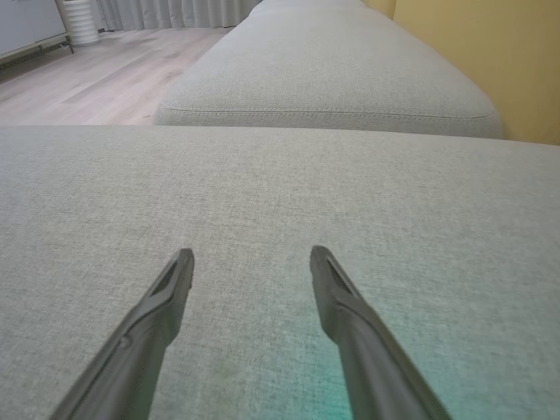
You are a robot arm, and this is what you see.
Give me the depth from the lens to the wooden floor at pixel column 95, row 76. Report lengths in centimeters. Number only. 180.6
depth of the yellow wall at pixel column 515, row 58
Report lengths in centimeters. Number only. 48.6
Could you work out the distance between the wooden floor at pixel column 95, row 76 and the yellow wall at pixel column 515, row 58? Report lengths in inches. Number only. 84.7
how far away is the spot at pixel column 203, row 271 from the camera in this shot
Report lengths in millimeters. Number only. 133
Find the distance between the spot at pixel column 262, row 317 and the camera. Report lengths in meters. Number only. 0.117
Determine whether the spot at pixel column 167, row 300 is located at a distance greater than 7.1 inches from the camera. no
